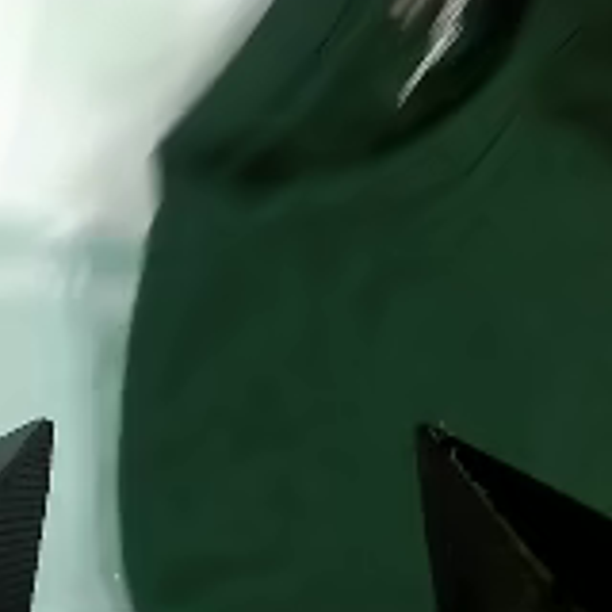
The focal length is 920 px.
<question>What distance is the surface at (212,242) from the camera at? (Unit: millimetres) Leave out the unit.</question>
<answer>265</answer>
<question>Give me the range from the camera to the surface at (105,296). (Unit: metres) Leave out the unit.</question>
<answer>0.256</answer>
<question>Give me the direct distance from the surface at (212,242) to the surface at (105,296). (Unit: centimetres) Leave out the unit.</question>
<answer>3.4</answer>
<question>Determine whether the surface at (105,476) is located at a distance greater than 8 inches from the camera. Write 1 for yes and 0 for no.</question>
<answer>1</answer>
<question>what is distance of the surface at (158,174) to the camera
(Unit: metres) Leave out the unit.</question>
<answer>0.251</answer>
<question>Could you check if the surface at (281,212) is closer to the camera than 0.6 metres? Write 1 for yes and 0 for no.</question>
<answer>1</answer>
